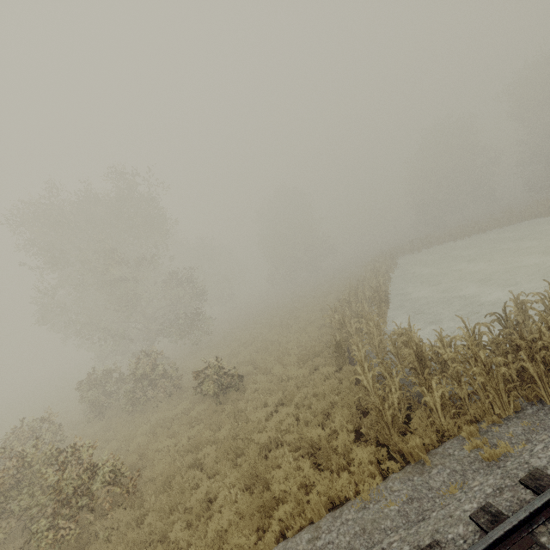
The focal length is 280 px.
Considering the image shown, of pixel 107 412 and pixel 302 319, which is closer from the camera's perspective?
pixel 107 412

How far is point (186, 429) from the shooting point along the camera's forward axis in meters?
10.9

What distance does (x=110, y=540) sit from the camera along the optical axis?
22.4 ft

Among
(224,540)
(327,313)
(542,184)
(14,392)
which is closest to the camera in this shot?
(224,540)

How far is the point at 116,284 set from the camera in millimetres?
19750

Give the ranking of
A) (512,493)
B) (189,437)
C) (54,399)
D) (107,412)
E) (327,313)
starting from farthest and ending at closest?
(54,399) > (327,313) > (107,412) > (189,437) > (512,493)

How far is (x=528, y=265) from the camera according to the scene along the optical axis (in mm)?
17234

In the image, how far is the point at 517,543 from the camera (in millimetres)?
3607

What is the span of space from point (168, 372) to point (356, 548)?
14227 millimetres

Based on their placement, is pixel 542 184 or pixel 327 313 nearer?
pixel 327 313

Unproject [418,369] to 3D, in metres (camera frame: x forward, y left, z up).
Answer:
(7.86, -4.12, -2.69)

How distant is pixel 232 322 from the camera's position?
3172 cm

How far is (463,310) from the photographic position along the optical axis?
1374cm

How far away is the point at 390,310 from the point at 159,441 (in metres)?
14.4

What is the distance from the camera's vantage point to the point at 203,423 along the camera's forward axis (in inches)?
453

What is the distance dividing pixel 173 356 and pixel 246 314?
11.3 m

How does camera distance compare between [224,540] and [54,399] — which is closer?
[224,540]

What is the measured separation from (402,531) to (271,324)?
2013cm

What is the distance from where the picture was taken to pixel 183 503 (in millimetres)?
7125

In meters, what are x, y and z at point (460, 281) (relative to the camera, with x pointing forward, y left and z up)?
(18.75, -12.63, -0.44)
